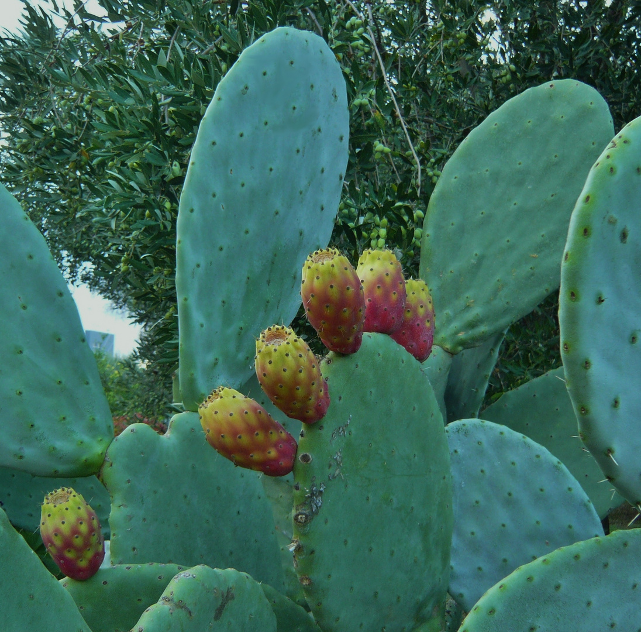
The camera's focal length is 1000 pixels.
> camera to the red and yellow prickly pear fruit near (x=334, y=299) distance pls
It's roughly 74.5 cm from the lens.
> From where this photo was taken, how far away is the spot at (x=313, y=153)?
The camera is 102.1 cm from the spot at (x=313, y=153).
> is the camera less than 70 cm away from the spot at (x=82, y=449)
No
